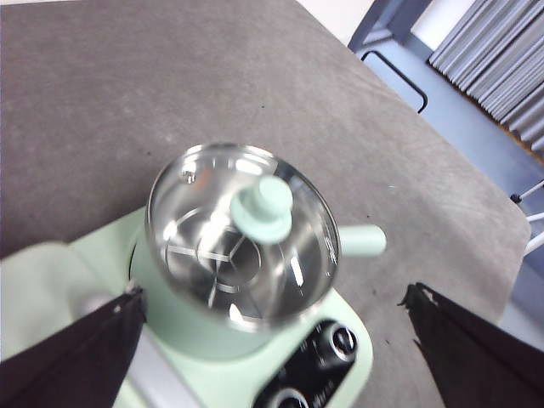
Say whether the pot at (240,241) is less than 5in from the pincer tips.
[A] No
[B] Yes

A

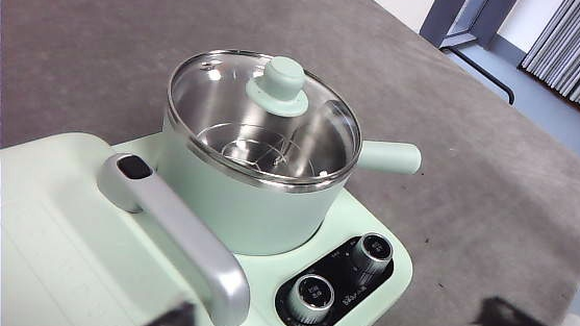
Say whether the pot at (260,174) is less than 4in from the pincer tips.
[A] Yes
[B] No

B

